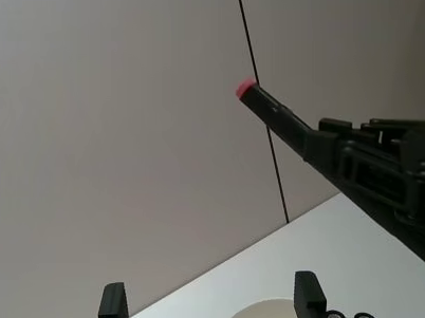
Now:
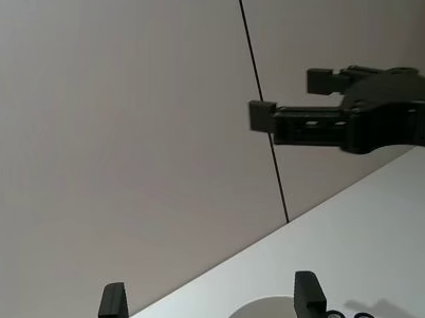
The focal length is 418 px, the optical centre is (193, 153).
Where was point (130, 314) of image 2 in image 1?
[130, 314]
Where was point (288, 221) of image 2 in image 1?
[287, 221]
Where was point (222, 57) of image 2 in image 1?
[222, 57]
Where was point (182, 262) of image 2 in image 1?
[182, 262]
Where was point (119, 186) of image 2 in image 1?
[119, 186]
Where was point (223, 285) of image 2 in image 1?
[223, 286]
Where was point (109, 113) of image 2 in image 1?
[108, 113]
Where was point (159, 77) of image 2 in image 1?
[158, 77]
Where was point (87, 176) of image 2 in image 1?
[86, 177]
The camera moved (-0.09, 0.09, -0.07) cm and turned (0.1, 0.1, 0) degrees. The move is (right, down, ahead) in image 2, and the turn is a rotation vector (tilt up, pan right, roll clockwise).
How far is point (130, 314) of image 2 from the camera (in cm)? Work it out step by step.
In image 1: (130, 314)
Lens distortion: small
Without the rotation = (130, 314) rotated by (-0.1, -0.1, 0) degrees = (129, 315)
Parallax in x = 129 − 130 = -1 px, too small to triangulate
Depth ≈ 53.5 cm
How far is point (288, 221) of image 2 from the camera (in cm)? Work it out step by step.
In image 1: (287, 221)
Lens distortion: small
Without the rotation = (287, 221) rotated by (-0.1, -0.1, 0) degrees = (286, 222)
Parallax in x = 286 − 288 = -2 px, too small to triangulate
Depth ≈ 63.7 cm
